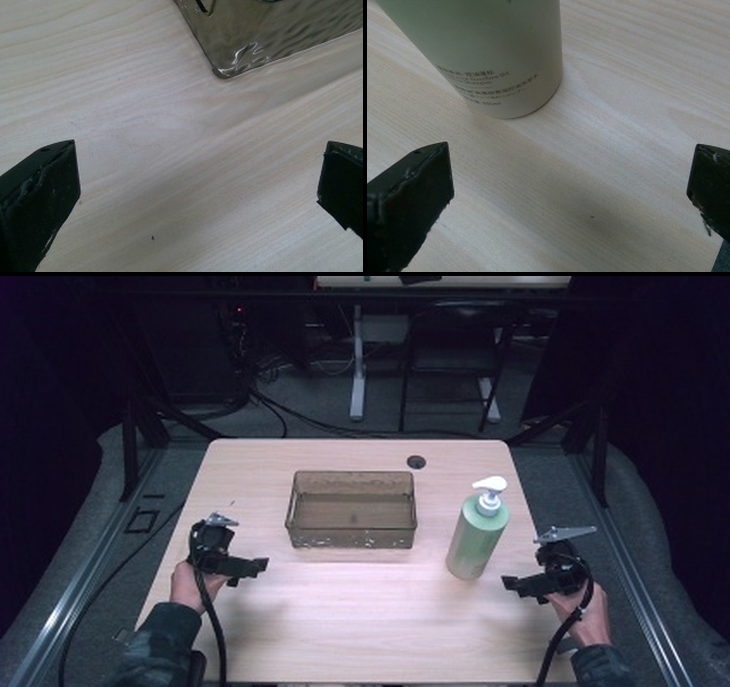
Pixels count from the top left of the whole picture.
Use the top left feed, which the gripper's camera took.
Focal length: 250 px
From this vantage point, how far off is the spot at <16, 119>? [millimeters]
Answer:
168 mm
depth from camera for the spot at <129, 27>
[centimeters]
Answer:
20.2 cm
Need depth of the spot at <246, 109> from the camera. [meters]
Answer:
0.189 m
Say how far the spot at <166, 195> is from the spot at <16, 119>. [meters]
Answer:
0.117 m
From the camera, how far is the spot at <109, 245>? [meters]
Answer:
0.149 m
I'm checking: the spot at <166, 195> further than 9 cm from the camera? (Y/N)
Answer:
Y
